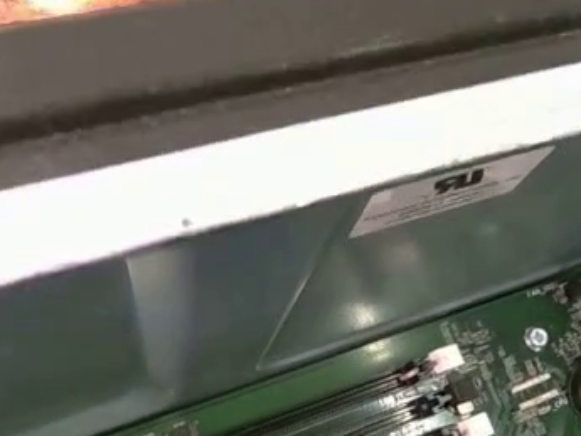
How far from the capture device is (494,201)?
0.111 meters

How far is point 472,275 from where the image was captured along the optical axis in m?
0.168

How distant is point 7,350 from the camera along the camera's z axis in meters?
0.100

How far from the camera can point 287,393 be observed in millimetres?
189

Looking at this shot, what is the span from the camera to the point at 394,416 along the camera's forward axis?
0.189 m

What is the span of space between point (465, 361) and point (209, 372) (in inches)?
3.38

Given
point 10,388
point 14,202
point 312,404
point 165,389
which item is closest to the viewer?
point 14,202

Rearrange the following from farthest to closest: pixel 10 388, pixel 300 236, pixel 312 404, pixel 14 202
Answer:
pixel 312 404 → pixel 10 388 → pixel 300 236 → pixel 14 202

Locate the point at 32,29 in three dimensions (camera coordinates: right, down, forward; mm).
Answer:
(-18, -13, 49)

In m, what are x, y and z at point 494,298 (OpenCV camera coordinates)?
(0.064, 0.026, 0.207)

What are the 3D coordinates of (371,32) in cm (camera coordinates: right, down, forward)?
(0.7, -1.5, 5.5)

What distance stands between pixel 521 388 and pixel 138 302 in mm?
146

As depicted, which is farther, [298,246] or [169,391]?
[169,391]

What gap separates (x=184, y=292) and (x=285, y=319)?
0.137 feet

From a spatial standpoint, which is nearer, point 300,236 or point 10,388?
point 300,236

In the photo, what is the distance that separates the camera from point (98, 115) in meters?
0.048

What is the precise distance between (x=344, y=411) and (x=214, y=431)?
0.037m

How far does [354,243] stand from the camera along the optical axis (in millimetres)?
106

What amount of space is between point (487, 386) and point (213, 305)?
122 millimetres

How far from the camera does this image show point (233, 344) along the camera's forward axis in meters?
0.141

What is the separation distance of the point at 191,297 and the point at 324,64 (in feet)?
0.189

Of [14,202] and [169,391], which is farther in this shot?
[169,391]

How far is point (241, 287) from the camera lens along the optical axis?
0.349ft
